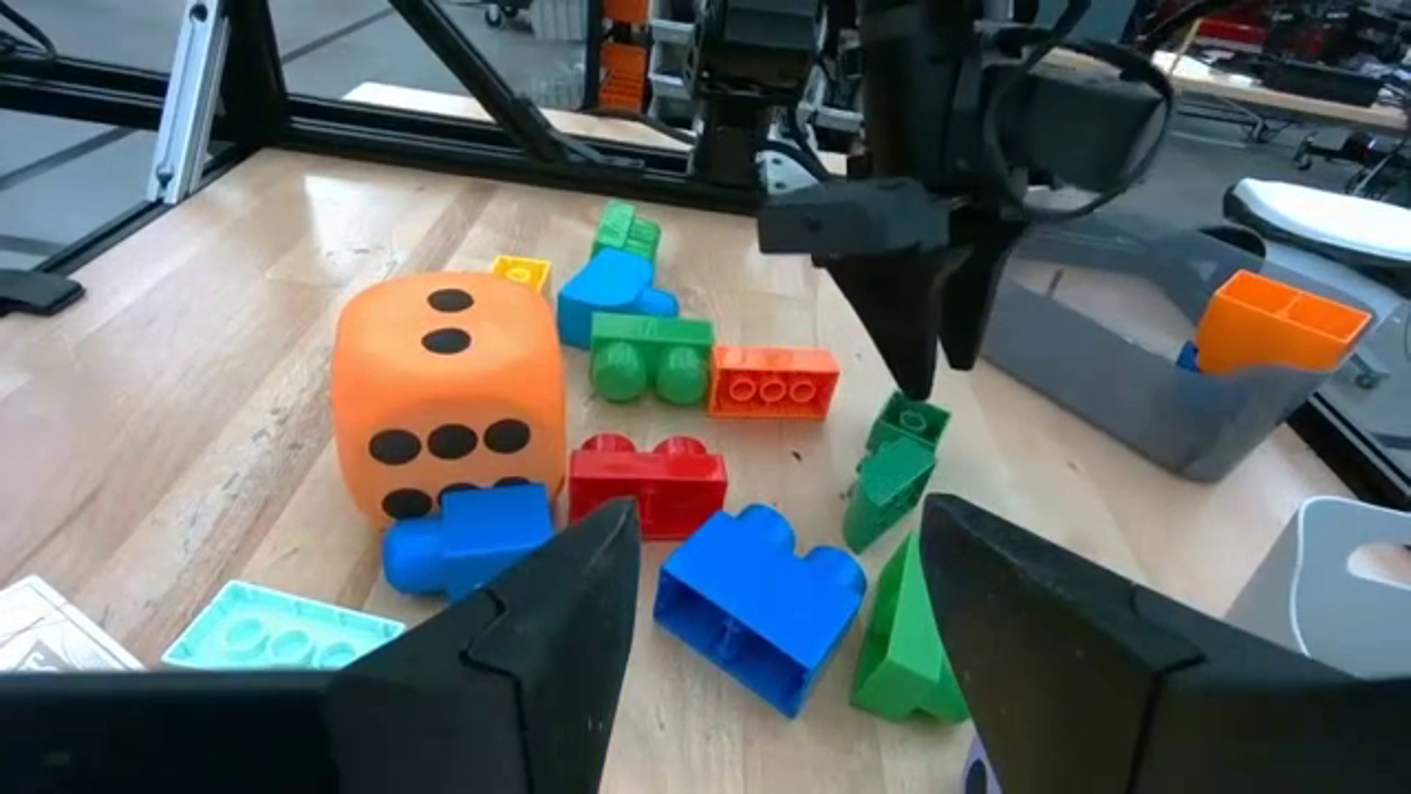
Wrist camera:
In this photo, the way the blue block at [757, 605] must go, left or right, to reach the orange block at [448, 360] is left.
In image terms, the vertical direction the blue block at [757, 605] must move to reach the orange block at [448, 360] is up.
